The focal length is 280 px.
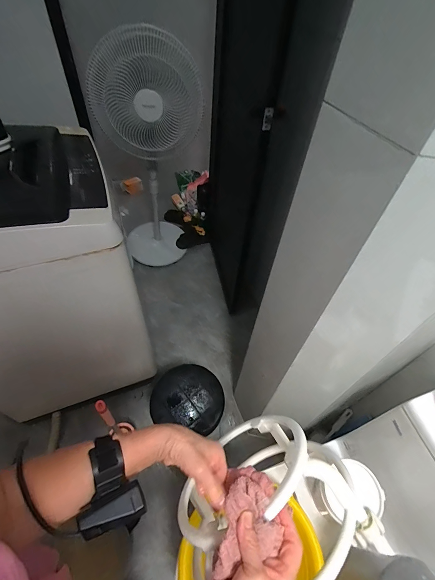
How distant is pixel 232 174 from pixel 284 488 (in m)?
1.507

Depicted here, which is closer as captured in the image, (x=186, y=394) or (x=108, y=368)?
(x=186, y=394)

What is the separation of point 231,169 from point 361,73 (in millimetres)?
1252

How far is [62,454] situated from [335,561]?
34.4 centimetres

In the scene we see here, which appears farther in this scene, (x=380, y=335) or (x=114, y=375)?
(x=114, y=375)

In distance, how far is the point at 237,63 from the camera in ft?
3.941

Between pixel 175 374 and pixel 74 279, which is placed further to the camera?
pixel 175 374

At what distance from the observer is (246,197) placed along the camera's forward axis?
147.3 centimetres

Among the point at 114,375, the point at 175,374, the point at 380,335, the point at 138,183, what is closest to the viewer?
the point at 380,335

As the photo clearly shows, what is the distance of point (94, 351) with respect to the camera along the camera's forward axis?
99.4 cm

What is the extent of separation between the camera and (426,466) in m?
0.671

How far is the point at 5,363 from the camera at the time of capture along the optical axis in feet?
2.726

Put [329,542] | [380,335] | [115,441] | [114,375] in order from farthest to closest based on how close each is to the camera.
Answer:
[114,375] > [380,335] > [329,542] > [115,441]

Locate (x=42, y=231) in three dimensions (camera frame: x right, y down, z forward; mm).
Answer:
(-358, -119, 577)

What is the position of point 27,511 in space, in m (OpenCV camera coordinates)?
(-0.202, 0.236, 0.301)

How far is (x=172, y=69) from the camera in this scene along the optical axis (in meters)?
1.042

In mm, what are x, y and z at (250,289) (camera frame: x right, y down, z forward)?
(178, -1, 1531)

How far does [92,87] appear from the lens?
102.8 cm

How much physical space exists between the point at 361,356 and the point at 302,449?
57.1cm

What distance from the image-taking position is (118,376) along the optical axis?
1.156m

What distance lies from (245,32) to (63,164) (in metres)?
0.908

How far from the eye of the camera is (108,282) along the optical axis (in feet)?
2.513

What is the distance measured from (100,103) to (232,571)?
1418 millimetres
